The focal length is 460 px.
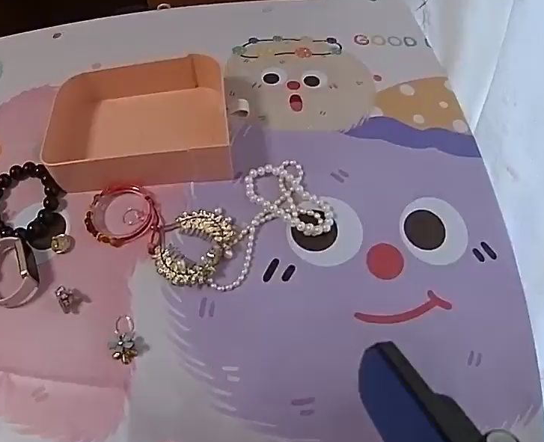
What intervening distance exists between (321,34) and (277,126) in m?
0.169

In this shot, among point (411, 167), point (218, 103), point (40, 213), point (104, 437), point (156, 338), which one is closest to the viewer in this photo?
point (104, 437)

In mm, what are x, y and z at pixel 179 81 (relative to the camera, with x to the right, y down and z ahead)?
(-96, -151, 471)

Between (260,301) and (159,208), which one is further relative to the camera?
(159,208)

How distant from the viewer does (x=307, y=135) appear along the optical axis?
0.449 m

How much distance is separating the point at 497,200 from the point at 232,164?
0.265 metres

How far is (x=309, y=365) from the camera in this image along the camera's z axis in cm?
33.6

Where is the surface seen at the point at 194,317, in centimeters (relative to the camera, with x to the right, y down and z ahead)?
(-6.0, 7.7, 35.4)

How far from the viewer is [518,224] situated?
37.9 cm

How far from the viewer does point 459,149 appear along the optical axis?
1.458 feet

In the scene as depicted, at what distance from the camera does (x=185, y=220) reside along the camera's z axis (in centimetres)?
39.6

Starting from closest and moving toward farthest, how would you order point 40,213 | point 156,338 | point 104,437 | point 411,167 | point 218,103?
point 104,437, point 156,338, point 40,213, point 411,167, point 218,103

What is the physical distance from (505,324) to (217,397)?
0.247 metres

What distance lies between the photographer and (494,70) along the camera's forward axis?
382 mm

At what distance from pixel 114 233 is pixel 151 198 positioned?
0.048 m

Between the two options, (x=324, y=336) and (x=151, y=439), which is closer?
(x=151, y=439)

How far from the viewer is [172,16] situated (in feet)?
1.846

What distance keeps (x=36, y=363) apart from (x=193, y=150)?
22.5 centimetres

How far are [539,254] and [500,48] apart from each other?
18.1 centimetres

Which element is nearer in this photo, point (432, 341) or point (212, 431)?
point (212, 431)

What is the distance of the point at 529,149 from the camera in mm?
343

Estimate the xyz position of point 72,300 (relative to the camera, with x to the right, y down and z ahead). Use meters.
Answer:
(-0.164, 0.068, 0.353)

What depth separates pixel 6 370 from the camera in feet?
1.057
